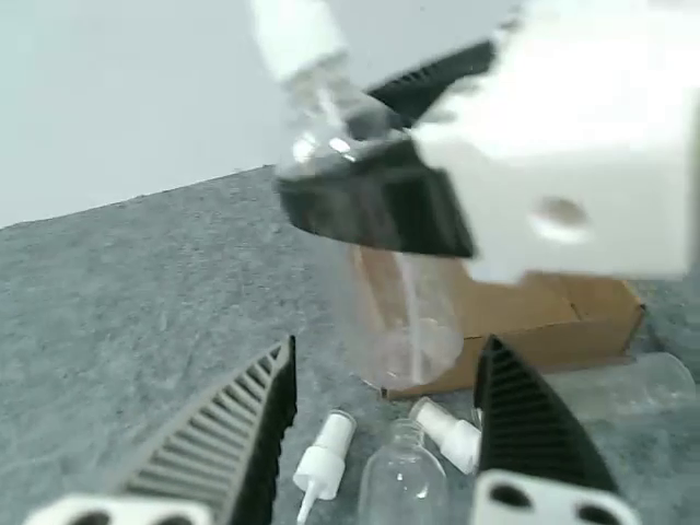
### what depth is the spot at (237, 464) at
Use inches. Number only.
3.3

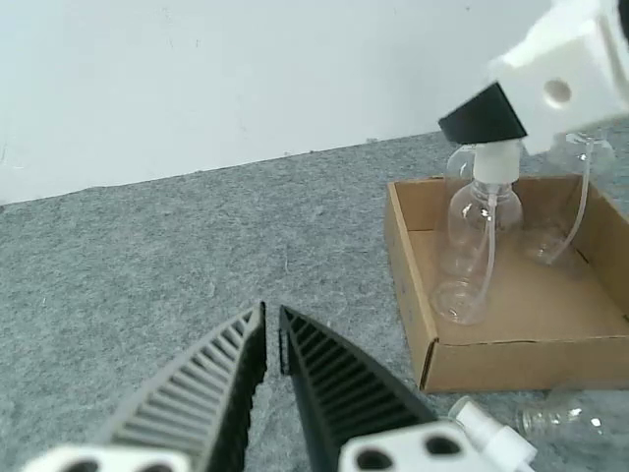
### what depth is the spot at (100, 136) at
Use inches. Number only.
20.8

